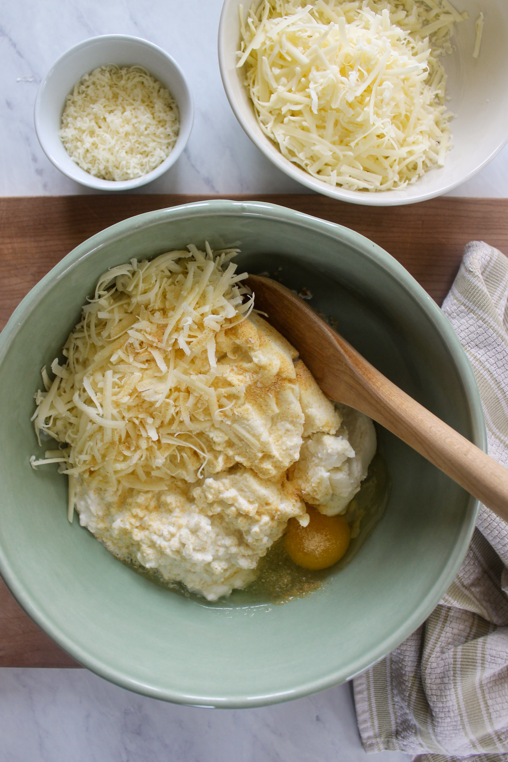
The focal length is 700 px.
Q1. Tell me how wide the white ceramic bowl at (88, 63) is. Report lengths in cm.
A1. Approximately 9.3 cm.

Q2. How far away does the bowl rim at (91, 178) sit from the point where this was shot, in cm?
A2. It's roughly 41.8 cm from the lens.

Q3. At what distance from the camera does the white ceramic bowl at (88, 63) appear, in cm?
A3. 42.4 cm, roughly.

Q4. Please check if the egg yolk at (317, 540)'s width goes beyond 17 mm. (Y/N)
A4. Y

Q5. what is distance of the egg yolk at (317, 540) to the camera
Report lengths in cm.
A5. Roughly 42.1 cm.

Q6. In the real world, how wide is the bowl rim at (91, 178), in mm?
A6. roughly 93 mm

